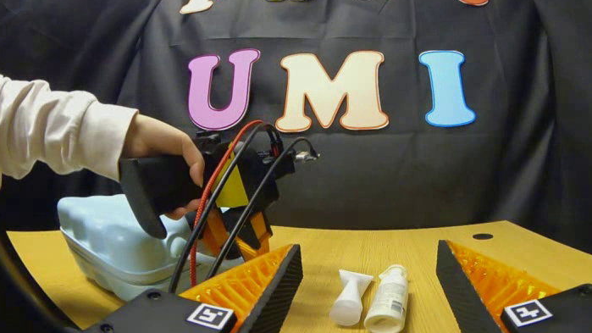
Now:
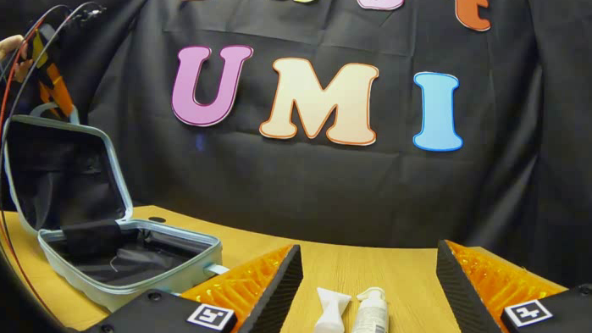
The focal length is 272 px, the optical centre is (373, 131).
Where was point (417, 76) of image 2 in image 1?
[422, 56]
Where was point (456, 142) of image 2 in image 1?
[469, 116]
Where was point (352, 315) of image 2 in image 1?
[371, 294]
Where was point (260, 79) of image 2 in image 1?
[270, 78]
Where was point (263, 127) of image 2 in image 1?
[279, 123]
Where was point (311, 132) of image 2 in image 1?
[325, 122]
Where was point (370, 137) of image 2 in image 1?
[383, 120]
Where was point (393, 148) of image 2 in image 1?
[407, 128]
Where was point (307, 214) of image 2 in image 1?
[330, 202]
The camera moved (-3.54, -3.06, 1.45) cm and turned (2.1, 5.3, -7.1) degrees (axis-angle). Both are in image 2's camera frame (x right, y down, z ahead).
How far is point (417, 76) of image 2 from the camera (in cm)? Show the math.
In image 1: (422, 56)
Lens distortion: too large to triangulate
Estimated depth ≈ 96.5 cm
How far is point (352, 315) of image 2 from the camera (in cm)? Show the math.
In image 1: (371, 294)
Lens distortion: too large to triangulate
Estimated depth ≈ 33.1 cm
